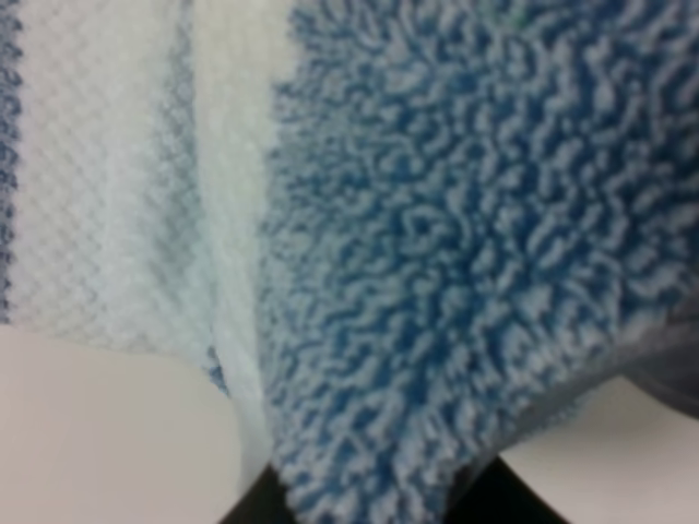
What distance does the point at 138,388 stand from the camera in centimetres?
27.3

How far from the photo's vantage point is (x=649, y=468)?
28.7cm

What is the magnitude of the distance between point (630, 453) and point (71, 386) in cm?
23.4

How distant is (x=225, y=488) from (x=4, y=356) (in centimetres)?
10.6

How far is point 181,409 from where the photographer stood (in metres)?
0.28

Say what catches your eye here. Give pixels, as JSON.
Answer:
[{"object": "terry cloth", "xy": [437, 241]}]

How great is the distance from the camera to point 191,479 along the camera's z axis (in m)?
0.29

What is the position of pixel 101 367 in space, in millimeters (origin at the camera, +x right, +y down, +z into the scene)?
(-101, 42, 270)

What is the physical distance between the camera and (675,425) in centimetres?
27.8

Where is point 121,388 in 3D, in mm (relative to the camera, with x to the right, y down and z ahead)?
(-94, 51, 273)

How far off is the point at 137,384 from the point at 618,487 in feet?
0.68

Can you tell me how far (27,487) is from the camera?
11.43 inches

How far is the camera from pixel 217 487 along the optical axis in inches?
11.49

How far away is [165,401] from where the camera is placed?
27.5 centimetres

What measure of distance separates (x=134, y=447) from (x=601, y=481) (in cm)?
20.0
